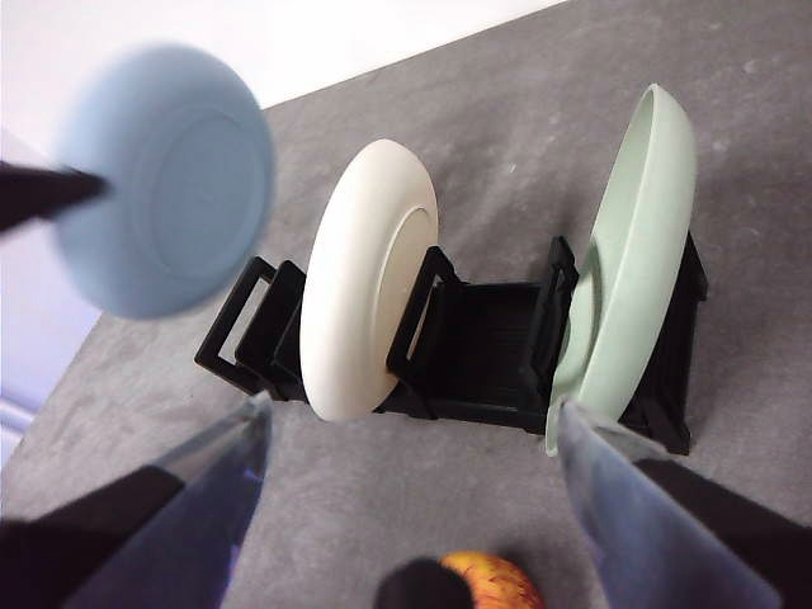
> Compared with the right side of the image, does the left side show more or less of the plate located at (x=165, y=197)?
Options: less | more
more
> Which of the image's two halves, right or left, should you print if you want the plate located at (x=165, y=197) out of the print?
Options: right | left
right
